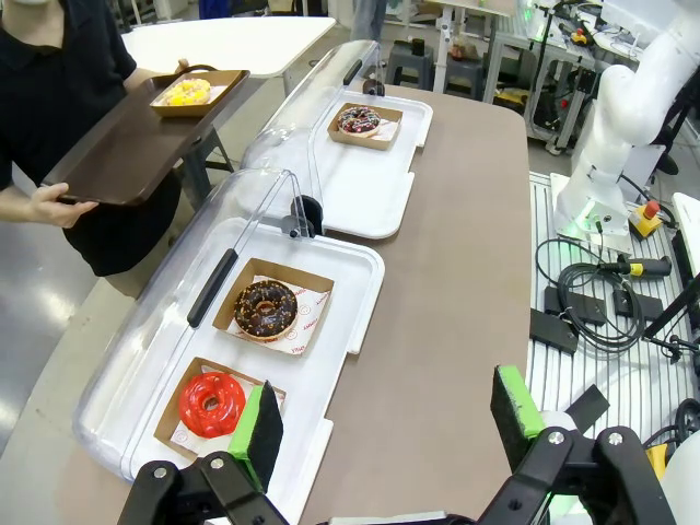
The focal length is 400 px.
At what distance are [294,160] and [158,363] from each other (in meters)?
0.322

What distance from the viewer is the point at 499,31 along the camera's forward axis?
1.756 metres

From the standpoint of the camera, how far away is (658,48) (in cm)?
49.7

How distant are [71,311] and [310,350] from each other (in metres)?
1.593

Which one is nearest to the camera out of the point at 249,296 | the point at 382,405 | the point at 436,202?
the point at 382,405

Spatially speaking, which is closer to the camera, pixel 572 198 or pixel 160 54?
pixel 572 198

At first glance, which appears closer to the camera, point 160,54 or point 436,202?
point 436,202

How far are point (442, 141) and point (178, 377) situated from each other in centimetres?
71.0

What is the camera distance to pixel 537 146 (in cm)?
232.4

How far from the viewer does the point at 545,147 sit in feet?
7.552

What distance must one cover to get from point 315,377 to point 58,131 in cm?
56.5

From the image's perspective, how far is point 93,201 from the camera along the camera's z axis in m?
0.484

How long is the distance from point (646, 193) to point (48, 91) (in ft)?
9.233

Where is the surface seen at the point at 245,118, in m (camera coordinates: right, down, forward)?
(-0.659, -0.954, 2.356)

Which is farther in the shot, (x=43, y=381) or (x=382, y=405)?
(x=43, y=381)

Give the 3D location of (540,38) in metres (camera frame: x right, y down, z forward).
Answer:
(1.024, -1.226, 1.699)

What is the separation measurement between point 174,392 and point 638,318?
0.903 metres

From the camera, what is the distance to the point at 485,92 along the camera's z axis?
217.0 cm

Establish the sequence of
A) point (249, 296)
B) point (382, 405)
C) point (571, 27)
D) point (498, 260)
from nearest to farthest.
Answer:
1. point (382, 405)
2. point (249, 296)
3. point (498, 260)
4. point (571, 27)

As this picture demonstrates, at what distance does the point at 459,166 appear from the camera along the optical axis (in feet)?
2.600

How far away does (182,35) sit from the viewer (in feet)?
4.558

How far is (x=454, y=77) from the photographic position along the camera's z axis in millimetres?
2303

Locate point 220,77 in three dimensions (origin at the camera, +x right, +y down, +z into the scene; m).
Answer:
(-0.235, -0.349, 0.642)
